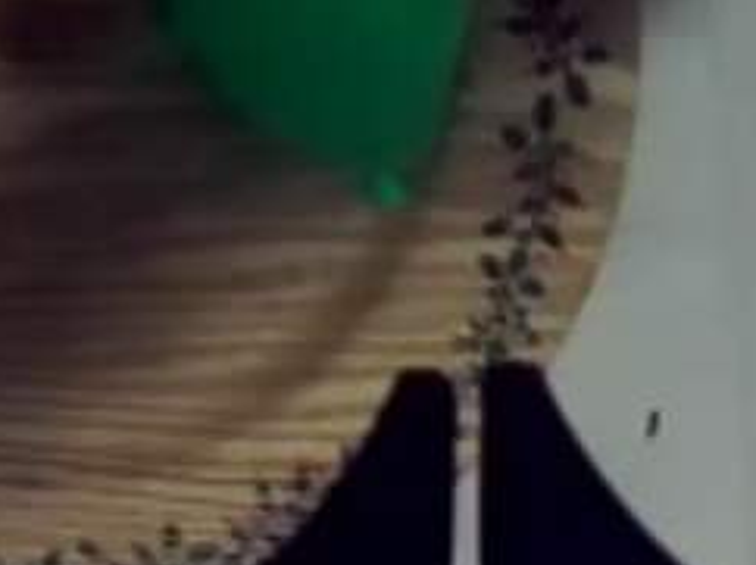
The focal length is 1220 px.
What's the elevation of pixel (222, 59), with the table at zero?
0.043 m
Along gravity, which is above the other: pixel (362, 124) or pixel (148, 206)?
pixel (362, 124)
